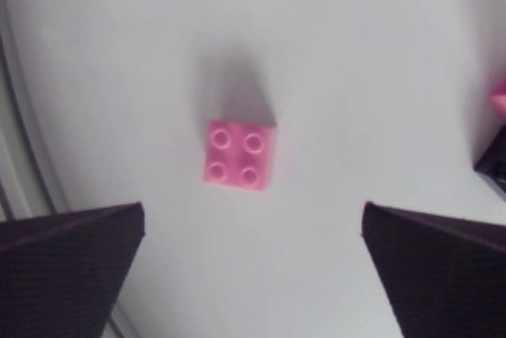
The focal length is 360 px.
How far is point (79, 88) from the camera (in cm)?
21.0
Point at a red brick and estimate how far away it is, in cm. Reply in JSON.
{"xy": [241, 151], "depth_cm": 17.0}
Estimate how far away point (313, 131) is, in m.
0.184
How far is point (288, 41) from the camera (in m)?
0.185
